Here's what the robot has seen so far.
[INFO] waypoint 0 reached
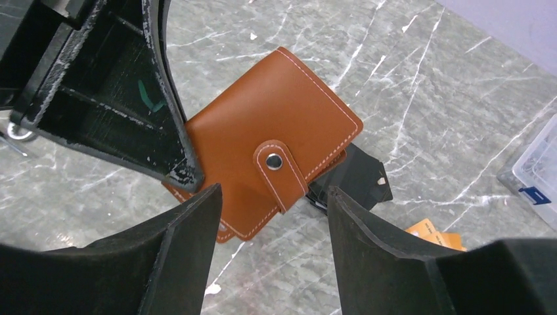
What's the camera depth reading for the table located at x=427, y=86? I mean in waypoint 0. 0.442 m.
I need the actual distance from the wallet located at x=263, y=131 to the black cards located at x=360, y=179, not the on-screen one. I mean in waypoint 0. 0.235 m.
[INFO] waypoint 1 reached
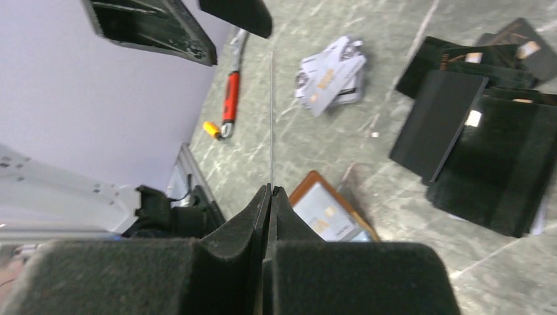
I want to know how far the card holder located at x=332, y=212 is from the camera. 0.285 m.
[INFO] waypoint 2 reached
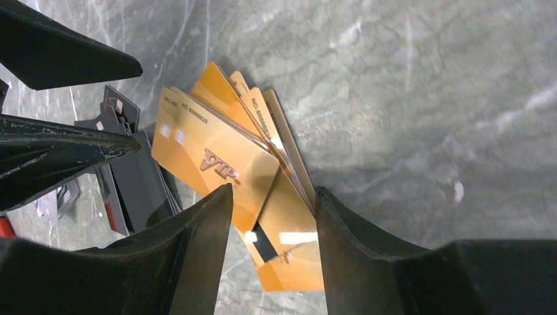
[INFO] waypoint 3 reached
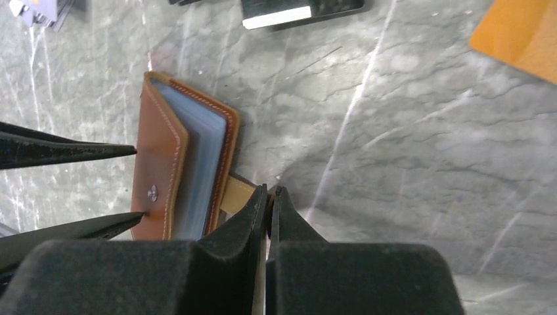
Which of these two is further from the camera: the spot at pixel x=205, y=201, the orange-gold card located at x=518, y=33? The spot at pixel x=205, y=201.
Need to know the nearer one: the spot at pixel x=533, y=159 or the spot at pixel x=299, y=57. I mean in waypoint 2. The spot at pixel x=533, y=159.
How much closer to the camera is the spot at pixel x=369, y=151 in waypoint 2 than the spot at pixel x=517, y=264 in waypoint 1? 0.047 m.
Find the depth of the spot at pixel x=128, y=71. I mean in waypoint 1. 0.639 m.
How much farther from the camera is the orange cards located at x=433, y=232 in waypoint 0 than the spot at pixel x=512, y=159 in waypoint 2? 0.252 m.
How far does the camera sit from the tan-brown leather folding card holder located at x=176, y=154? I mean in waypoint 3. 0.135 m.
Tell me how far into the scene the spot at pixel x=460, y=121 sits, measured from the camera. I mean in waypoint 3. 0.109 m.
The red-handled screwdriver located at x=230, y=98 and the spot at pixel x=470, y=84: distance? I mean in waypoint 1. 0.427 m.
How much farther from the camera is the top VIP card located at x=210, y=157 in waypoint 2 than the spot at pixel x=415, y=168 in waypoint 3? 0.053 m.
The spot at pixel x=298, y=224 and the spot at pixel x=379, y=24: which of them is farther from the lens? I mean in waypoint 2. The spot at pixel x=298, y=224.
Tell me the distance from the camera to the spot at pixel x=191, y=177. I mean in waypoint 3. 0.155 m.
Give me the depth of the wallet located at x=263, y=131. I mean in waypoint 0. 0.166 m.
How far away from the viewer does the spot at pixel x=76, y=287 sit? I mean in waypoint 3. 0.030 m.
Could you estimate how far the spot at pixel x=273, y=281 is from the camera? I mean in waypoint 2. 0.175 m.
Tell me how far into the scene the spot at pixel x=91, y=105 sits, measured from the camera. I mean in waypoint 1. 0.635 m.
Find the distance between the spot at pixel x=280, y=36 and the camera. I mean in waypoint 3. 0.135 m.
